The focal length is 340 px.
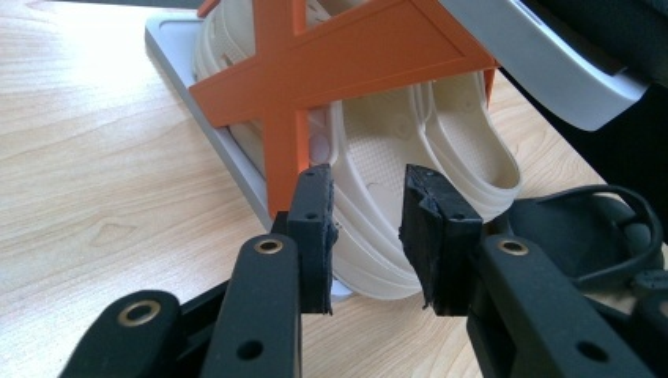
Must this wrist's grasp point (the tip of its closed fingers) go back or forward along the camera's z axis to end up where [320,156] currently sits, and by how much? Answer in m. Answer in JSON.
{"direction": "forward", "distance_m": 0.071}

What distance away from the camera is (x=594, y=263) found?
0.34 metres

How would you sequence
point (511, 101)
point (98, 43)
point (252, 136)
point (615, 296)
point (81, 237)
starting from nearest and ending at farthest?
point (81, 237) < point (252, 136) < point (98, 43) < point (615, 296) < point (511, 101)

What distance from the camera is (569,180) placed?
45.7 centimetres

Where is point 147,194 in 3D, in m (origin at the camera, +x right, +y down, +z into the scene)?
(-0.108, 0.003, 0.197)

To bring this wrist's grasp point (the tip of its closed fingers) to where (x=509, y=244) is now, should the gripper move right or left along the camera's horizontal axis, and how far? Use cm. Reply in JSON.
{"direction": "right", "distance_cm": 2.8}

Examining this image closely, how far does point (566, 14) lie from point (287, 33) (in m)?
0.10

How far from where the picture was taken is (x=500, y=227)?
1.038 ft

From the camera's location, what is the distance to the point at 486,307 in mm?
73

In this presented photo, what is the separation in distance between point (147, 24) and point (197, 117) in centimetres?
8.9

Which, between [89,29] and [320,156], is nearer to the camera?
[320,156]

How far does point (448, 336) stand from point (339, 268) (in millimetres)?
100

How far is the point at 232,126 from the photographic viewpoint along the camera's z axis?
0.741ft

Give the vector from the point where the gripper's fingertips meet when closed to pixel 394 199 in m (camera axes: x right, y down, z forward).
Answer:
(0.029, 0.004, 0.110)

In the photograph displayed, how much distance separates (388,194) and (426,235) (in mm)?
135

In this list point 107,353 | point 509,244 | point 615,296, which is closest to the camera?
point 107,353

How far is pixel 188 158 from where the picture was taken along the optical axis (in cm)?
22.2

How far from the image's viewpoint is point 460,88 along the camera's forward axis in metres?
0.30

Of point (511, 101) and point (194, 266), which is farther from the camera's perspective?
point (511, 101)

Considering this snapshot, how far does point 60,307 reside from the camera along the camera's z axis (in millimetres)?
151

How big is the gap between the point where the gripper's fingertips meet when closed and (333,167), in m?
0.07

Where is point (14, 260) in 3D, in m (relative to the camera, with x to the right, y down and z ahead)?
(-0.144, 0.032, 0.154)

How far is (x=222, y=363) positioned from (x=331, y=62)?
11.9cm

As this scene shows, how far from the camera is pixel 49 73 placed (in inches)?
8.30

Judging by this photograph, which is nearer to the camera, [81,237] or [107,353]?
[107,353]

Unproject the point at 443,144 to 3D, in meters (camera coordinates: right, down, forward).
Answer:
(0.078, -0.032, 0.244)

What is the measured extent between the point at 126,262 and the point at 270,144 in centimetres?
9.5
